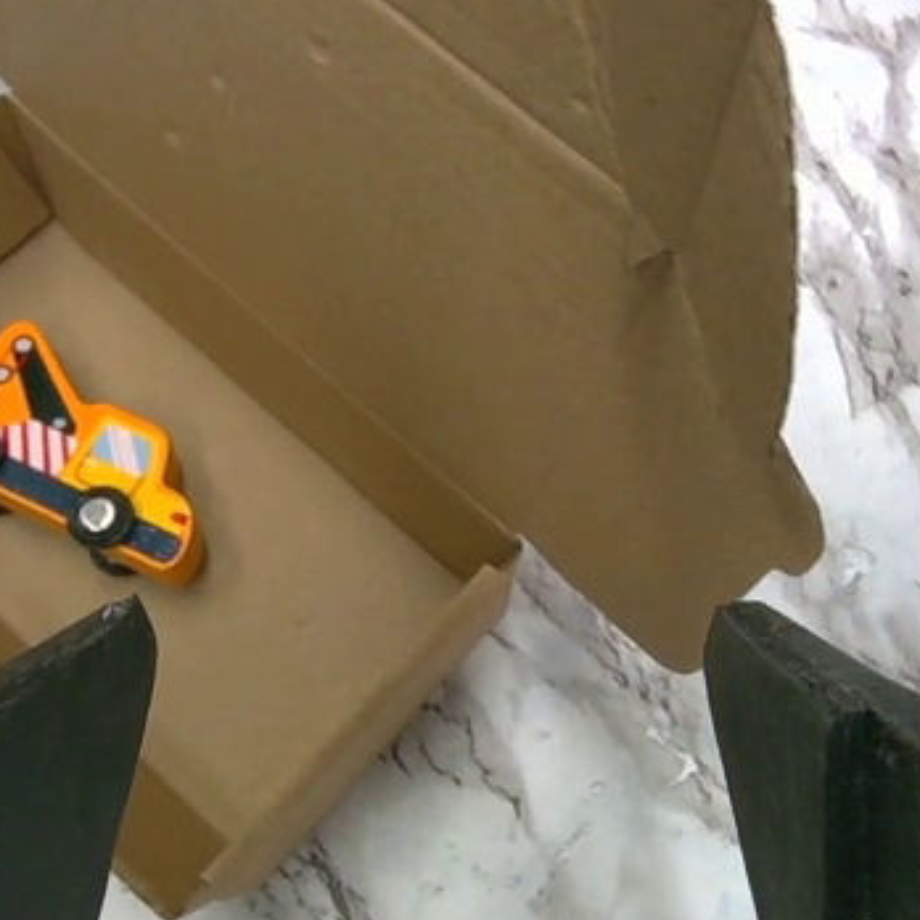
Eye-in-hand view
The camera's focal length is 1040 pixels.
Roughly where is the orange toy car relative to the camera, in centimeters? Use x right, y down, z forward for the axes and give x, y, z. (-11.8, -1.4, 26.5)
